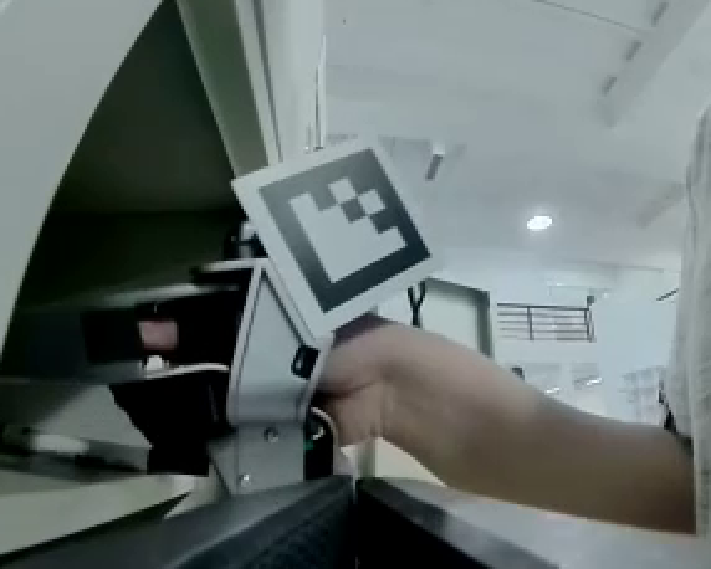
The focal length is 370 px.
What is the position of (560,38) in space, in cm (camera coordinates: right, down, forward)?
(95.4, -116.2, 145.6)

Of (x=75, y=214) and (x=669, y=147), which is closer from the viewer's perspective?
(x=75, y=214)

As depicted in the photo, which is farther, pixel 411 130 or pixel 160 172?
pixel 411 130

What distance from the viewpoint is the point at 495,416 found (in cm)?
16.7

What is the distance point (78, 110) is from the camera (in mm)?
60

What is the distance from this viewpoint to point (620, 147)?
200.4cm

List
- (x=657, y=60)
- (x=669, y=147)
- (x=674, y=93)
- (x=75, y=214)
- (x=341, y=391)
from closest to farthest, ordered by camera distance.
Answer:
(x=341, y=391) → (x=75, y=214) → (x=657, y=60) → (x=674, y=93) → (x=669, y=147)

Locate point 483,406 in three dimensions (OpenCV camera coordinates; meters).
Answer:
(0.061, 0.058, 0.168)

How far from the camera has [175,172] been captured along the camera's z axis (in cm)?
29.5

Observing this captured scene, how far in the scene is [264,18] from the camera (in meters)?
0.185

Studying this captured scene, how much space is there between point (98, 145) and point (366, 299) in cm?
27.0

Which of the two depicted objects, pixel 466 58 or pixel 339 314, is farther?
pixel 466 58

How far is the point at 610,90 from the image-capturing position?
5.465 feet

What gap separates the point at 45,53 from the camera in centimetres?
4.8

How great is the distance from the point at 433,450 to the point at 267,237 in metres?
0.128

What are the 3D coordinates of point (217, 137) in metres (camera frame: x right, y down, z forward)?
(-0.101, -0.109, 0.258)

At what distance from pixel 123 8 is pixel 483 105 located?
2.145 m

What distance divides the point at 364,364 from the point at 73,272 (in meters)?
0.341

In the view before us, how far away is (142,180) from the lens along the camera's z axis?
301 mm

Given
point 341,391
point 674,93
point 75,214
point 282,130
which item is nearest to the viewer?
point 341,391

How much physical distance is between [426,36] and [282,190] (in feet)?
5.966

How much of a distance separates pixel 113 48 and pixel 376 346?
0.467 ft

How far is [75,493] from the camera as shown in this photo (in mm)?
123
